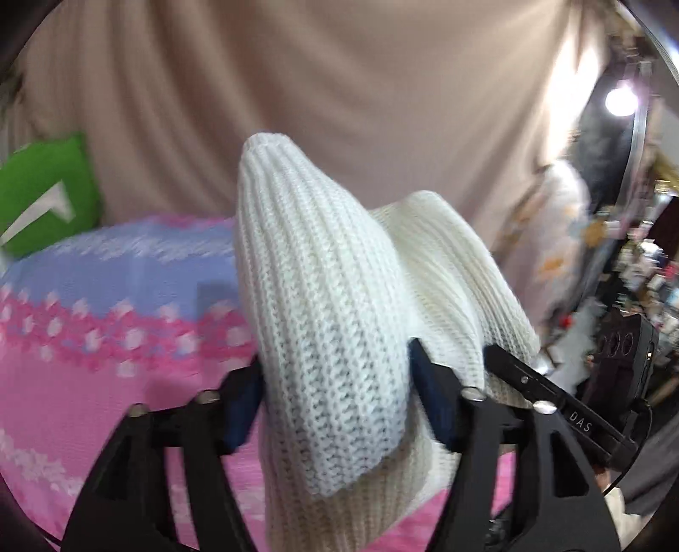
How long would a straight line from the surface at (458, 131) to the surface at (390, 389) be in meters?
0.614 metres.
How long would a straight line from the surface at (399, 360) to the surface at (322, 434) be in meters?
0.041 metres.
How long would a straight line from the surface at (443, 100) to the surface at (354, 370) be in meters?
0.580 metres.
